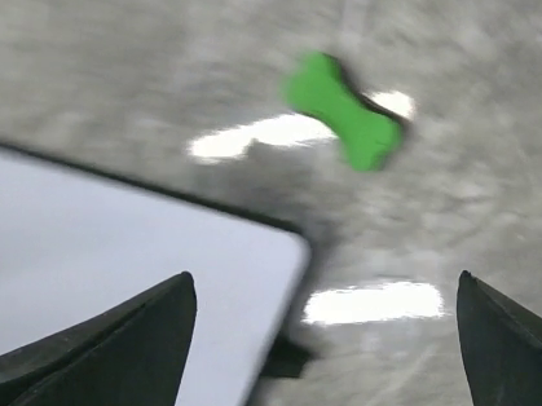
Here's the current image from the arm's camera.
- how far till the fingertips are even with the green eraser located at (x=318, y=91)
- 165mm.
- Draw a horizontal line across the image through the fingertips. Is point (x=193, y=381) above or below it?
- Below.
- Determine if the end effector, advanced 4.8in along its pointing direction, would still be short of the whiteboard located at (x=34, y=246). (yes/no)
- No.
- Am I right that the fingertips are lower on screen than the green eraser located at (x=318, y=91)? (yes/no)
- Yes.
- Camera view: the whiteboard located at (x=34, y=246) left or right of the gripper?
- Left.
